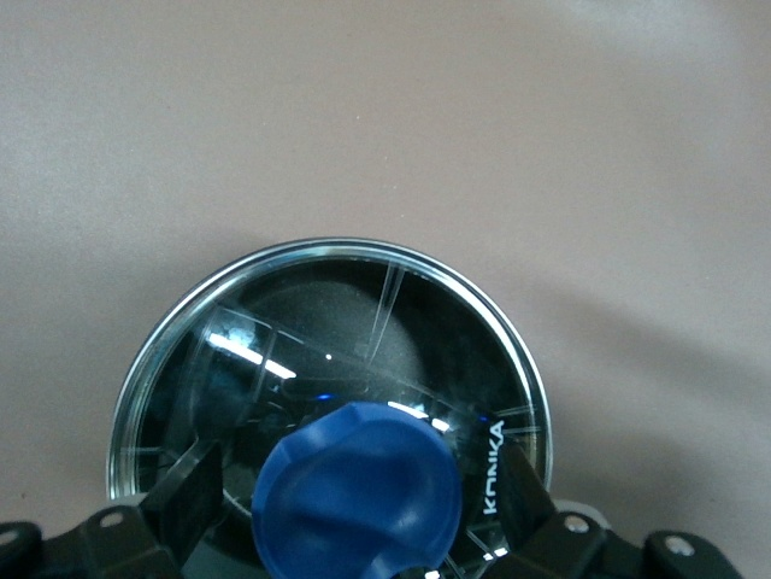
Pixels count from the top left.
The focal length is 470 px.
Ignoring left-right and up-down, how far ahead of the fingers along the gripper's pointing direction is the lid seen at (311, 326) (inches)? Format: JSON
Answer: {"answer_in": 2.9}
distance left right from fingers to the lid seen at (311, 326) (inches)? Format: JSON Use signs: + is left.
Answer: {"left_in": 1.1}
